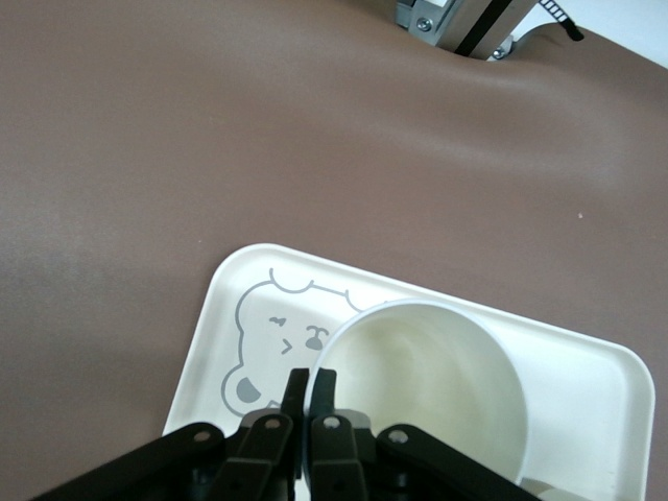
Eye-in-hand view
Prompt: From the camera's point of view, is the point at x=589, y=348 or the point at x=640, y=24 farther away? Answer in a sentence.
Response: For the point at x=640, y=24 versus the point at x=589, y=348, the deeper object is the point at x=640, y=24.

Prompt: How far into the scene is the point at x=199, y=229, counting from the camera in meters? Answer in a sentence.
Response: The distance from the camera to the point at x=199, y=229 is 0.251 meters.

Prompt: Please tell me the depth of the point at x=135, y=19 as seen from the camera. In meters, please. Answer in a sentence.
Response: The picture puts the point at x=135, y=19 at a depth of 0.265 meters.

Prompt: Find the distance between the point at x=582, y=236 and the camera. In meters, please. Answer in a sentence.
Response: The point at x=582, y=236 lies at roughly 0.296 meters from the camera.

